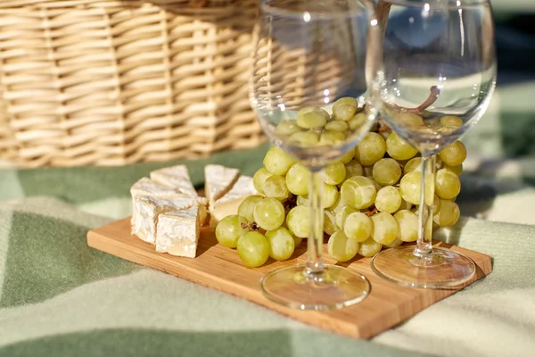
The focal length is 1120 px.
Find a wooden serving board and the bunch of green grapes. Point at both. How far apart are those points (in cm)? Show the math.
Wooden serving board: pixel (248, 278), depth: about 73.5 cm
Bunch of green grapes: pixel (348, 195), depth: about 76.3 cm
Offset across the image: about 8.7 cm
Depth offset = 76.3 - 73.5 = 2.8 cm
Distance = sqrt(offset across the image^2 + depth offset^2) = sqrt(8.7^2 + 2.8^2) = 9.1 cm
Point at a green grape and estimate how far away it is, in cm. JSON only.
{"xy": [358, 192], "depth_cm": 76.0}
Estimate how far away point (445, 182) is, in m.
0.78
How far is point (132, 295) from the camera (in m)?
0.72
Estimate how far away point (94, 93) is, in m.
0.93
